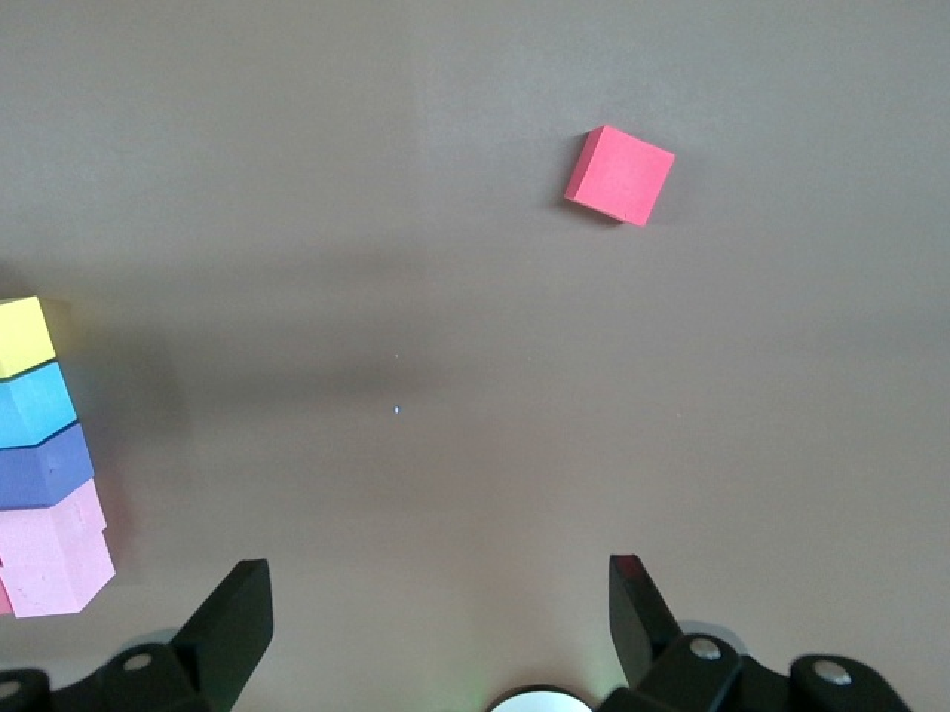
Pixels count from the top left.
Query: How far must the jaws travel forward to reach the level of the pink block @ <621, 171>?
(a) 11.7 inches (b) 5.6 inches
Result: (a)
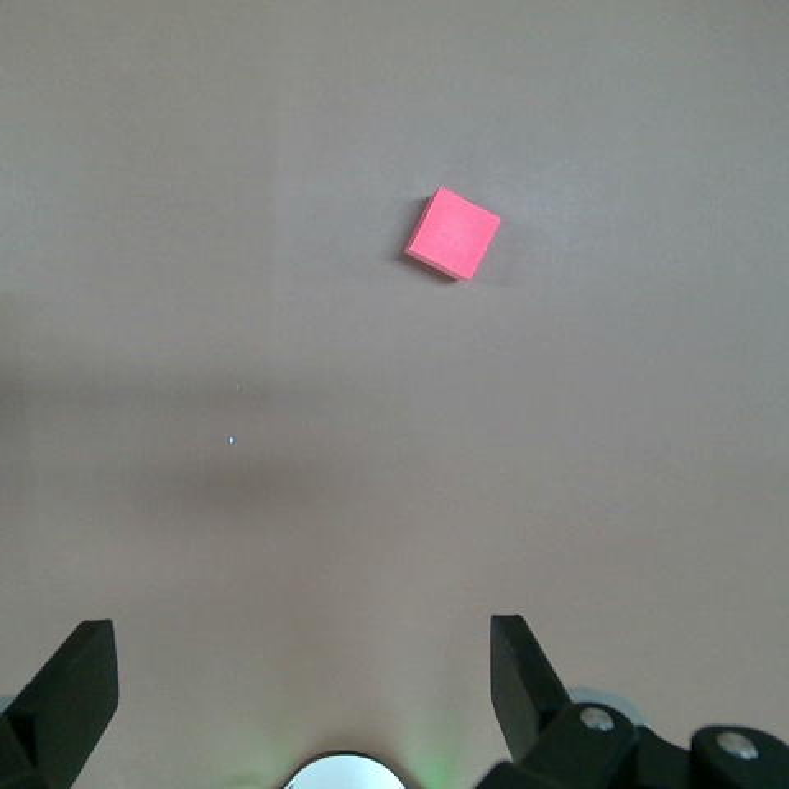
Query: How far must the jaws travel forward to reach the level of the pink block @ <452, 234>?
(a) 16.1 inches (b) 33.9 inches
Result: (a)
